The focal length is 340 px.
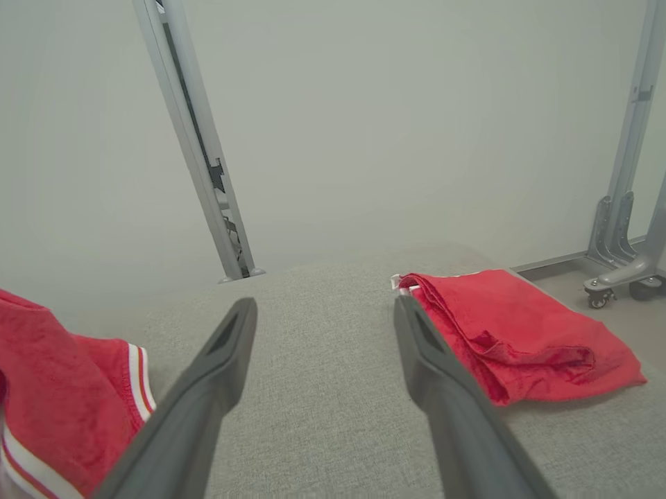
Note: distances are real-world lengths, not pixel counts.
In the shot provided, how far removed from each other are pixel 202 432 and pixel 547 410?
0.258 m

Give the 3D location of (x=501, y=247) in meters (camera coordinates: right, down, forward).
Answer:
(0.441, -0.003, 0.915)

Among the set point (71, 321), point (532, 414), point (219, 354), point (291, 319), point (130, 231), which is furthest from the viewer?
point (130, 231)

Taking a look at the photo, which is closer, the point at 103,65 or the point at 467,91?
the point at 103,65

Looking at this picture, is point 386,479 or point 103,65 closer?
point 386,479

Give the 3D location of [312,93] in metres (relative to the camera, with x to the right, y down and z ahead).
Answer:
(-0.041, -0.306, 0.695)

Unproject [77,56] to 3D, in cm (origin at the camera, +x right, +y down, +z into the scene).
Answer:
(-44.0, -33.3, 58.6)

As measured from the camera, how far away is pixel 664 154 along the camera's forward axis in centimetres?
80.5

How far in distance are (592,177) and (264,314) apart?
0.917 meters

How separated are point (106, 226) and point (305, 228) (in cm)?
41.6

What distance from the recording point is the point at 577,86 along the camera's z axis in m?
0.787

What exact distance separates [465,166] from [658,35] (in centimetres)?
49.6

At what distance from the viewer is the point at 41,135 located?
0.611 meters

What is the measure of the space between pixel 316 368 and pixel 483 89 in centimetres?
71.6

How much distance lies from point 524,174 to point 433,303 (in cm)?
70.8

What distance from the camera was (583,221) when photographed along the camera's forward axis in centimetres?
93.2

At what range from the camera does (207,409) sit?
68 mm

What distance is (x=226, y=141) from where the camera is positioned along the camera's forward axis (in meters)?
0.697

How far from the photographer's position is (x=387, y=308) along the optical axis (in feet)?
1.217

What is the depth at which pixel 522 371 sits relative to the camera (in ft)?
0.758

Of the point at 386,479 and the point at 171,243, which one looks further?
the point at 171,243

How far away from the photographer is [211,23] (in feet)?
2.038

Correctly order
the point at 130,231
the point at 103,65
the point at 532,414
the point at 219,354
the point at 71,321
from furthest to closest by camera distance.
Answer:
the point at 130,231
the point at 103,65
the point at 71,321
the point at 532,414
the point at 219,354
